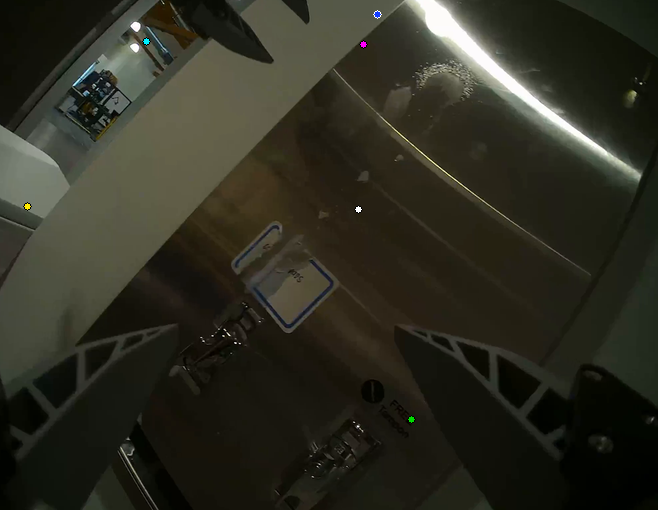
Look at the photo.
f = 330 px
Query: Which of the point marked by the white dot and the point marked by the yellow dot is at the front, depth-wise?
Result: point marked by the white dot
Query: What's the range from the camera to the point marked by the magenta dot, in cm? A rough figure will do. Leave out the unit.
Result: 33
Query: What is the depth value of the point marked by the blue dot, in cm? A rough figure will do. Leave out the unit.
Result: 42
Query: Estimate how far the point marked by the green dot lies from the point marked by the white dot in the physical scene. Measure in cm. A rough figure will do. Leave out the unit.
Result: 16
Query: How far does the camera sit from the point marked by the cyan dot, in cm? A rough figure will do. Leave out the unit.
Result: 337
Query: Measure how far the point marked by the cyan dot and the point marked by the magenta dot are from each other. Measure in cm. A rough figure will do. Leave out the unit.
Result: 448
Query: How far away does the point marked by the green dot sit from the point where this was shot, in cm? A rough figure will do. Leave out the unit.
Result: 22
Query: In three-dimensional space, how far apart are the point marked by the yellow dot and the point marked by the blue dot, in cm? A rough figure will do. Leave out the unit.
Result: 67
